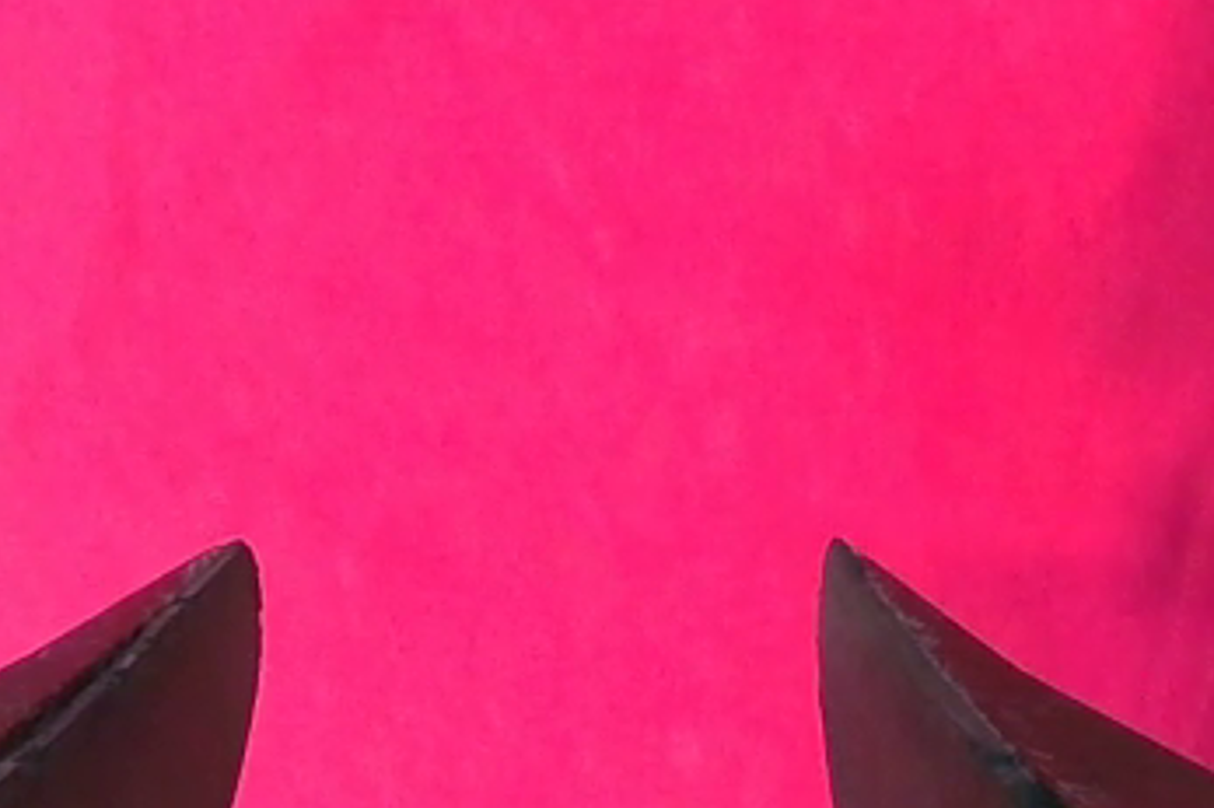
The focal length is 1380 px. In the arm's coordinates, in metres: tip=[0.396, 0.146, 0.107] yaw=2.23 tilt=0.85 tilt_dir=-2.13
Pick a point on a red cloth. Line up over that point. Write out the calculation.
Red cloth: pixel (533, 106)
Going straight down, the gripper lands at: (751, 474)
Error right in the image ~ -0.039 m
Error up in the image ~ 0.063 m
Image right, in the arm's axes = (cos(yaw), sin(yaw)) = (cos(2.23), sin(2.23)) = (-0.612, 0.790)
Image up, in the arm's axes = (-sin(yaw), cos(yaw)) = (-0.790, -0.612)
Move = error right * image right + error up * image up = -0.039 * (-0.612, 0.790) + 0.063 * (-0.790, -0.612) = (-0.026, -0.069) m
New position = tip + move = (0.396, 0.146) + (-0.026, -0.069) = (0.370, 0.077) m
Length of the move = sqrt((-0.026)**2 + (-0.069)**2) = 0.074 m
Lined up before moving (within 0.02 m)? 0.074 >= 0.02, so no
